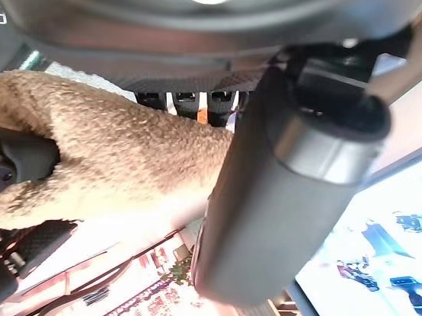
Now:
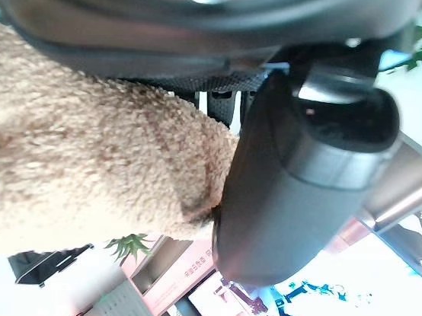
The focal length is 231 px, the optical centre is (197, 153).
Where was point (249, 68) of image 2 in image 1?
on the gripper
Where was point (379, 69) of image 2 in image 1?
on the gripper
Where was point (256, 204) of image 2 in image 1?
on the gripper
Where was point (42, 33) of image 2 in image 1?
on the gripper
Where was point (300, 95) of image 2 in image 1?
moved
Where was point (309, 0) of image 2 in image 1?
on the gripper
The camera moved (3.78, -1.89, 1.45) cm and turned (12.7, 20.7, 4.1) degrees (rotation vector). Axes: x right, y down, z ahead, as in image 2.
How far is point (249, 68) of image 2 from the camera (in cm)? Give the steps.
In image 1: it moves with the camera, so can't triangulate
Depth by eye ≈ 6.2 cm
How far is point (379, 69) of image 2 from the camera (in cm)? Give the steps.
In image 1: it moves with the camera, so can't triangulate
Depth by eye ≈ 5.0 cm
